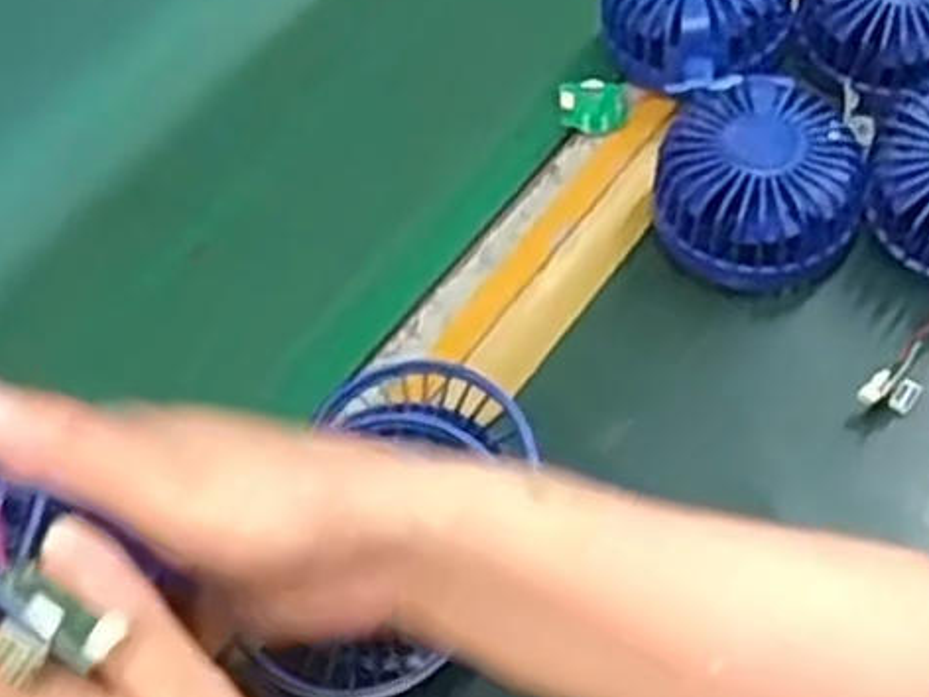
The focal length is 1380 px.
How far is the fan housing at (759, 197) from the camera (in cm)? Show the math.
Opposite edges: (759, 73), (759, 295)
Actual size ≈ 9.5 cm
Apparent size = 295 − 73 = 222 px
Depth = focal length × actual size / apparent size = 1380 × 9.5 / 222 = 59.1 cm
